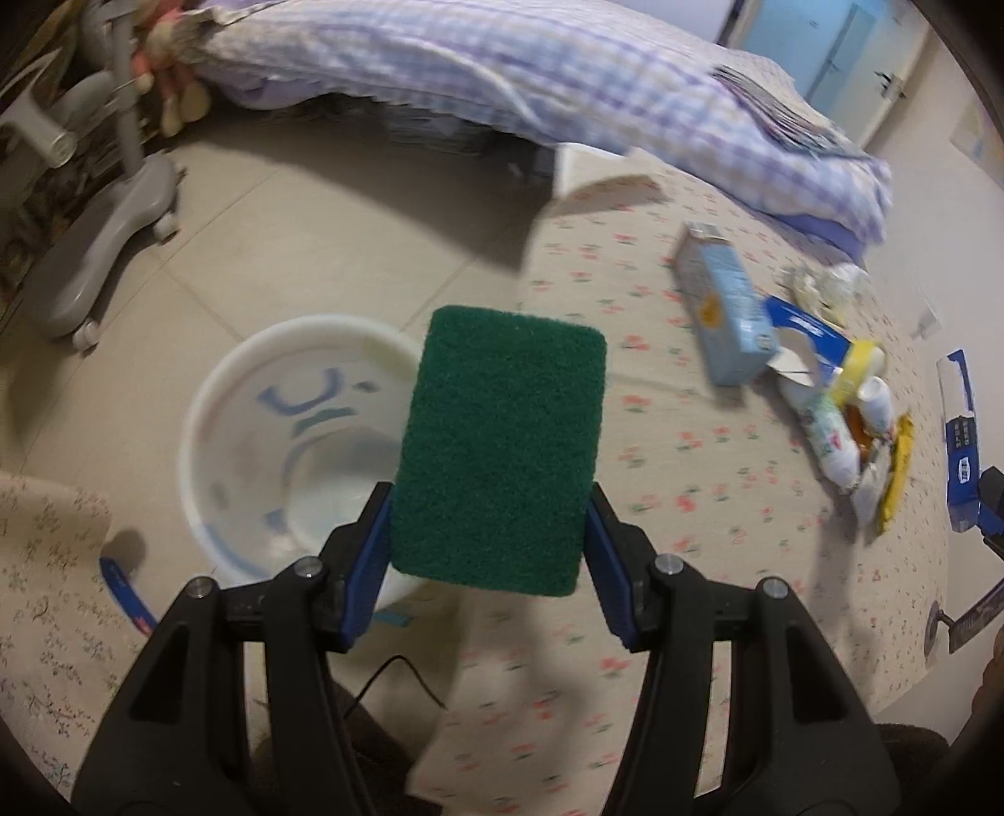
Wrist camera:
Q1. Would a 0.08 m slot accommodate the green scouring sponge at (502, 446) widthwise? Return a boolean.
A1. true

Q2. Which is the more distant of the purple checked quilt at (565, 82) and the torn blue box at (810, 330)?
A2. the purple checked quilt

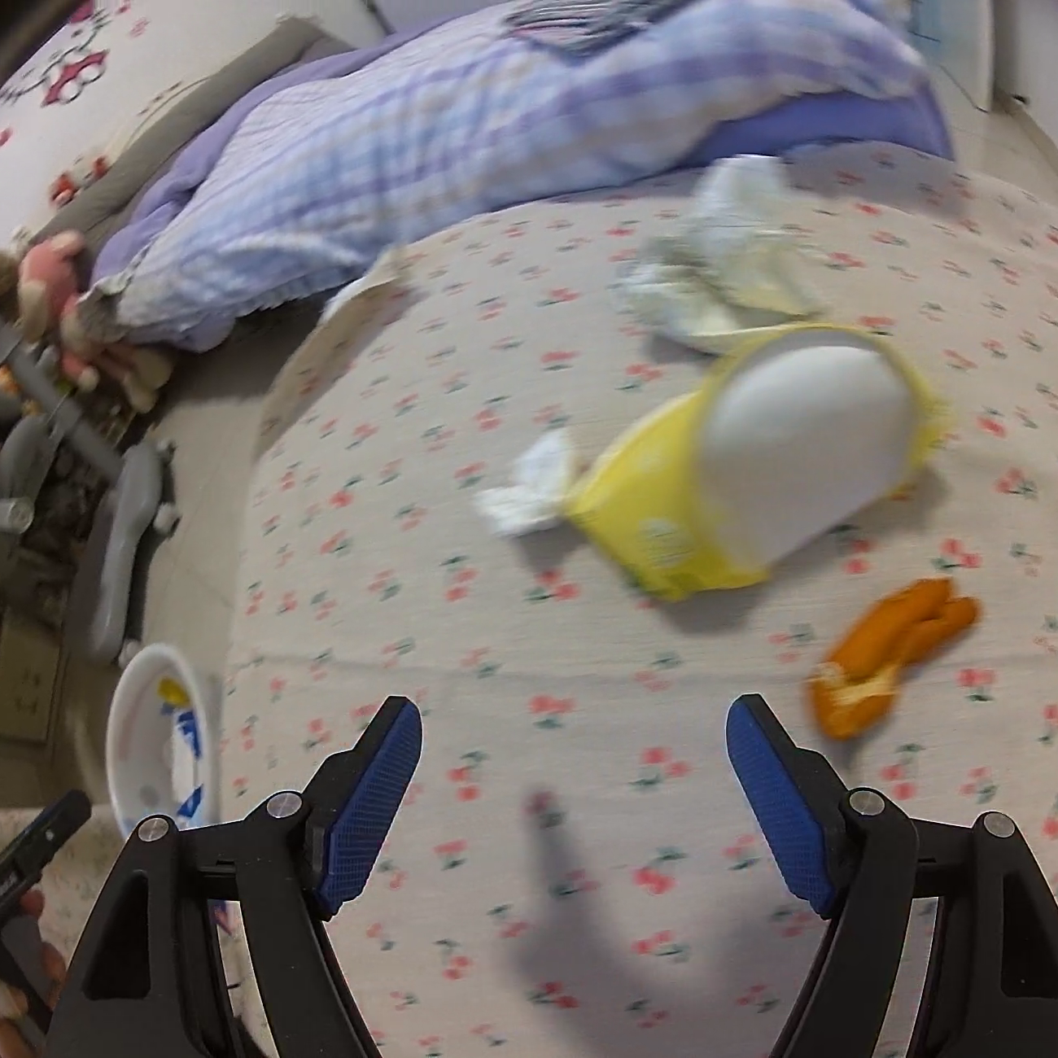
Q3. Would a 0.07 m slot accommodate the white tissue at (528, 489) widthwise? Return a boolean.
A3. true

Q4. Which is the more distant of the yellow paper cup at (744, 489) and the white tissue at (528, 489)?
A4. the white tissue

